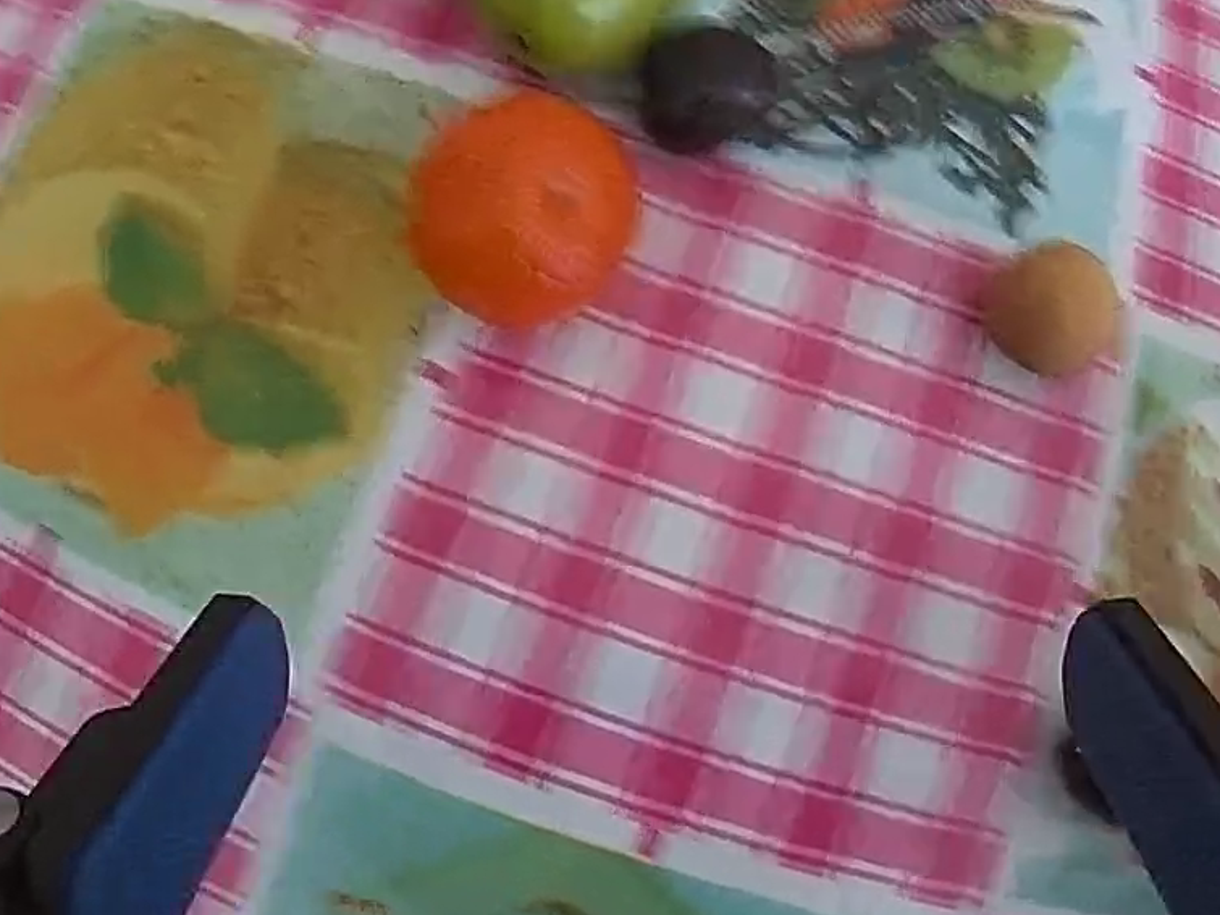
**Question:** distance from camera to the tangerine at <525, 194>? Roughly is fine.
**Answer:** 16 cm

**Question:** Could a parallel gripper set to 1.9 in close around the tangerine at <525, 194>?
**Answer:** Yes

